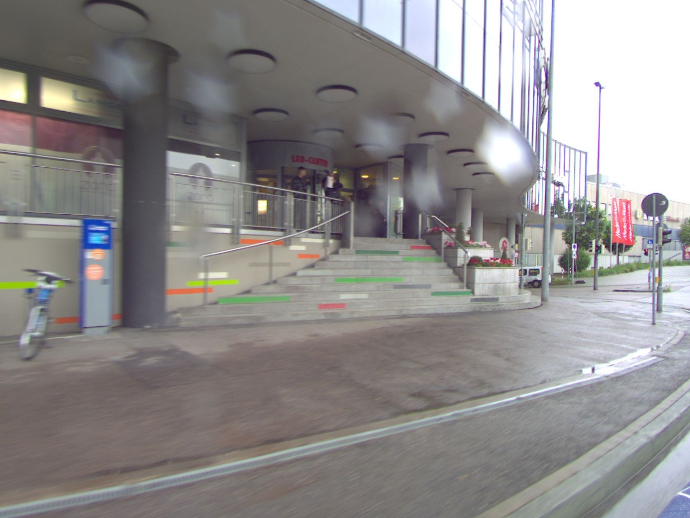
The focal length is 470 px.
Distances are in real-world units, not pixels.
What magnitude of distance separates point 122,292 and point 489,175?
59.9ft

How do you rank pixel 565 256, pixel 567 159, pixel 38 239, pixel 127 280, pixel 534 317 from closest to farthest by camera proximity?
pixel 38 239 < pixel 127 280 < pixel 534 317 < pixel 567 159 < pixel 565 256

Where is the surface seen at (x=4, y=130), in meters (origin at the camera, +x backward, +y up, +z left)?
(-8.89, 2.44, 6.72)

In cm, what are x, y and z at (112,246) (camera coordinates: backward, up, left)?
(-822, 21, 418)

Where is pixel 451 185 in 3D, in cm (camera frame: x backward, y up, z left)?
(-2550, 379, -561)

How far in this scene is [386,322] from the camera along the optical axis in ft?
32.3

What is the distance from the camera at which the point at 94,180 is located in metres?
9.93

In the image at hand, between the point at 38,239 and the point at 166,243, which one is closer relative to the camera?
the point at 38,239

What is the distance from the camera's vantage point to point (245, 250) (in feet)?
33.9

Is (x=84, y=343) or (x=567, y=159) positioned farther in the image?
(x=567, y=159)

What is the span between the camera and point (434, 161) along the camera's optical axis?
19.2 metres

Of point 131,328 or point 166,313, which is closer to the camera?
point 131,328

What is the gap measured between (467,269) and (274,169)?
7.18 metres

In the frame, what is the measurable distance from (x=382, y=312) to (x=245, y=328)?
3.46 metres

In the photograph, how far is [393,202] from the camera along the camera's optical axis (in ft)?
63.9

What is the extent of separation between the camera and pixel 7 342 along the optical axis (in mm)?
6669

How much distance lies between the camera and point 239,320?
916 cm

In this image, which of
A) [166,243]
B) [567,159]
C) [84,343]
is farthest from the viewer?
[567,159]

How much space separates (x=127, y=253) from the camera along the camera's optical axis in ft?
26.8

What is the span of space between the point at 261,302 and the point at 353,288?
8.26ft

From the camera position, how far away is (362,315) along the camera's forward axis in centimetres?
1047

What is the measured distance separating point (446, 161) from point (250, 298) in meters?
11.9

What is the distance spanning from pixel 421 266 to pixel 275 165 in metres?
5.67
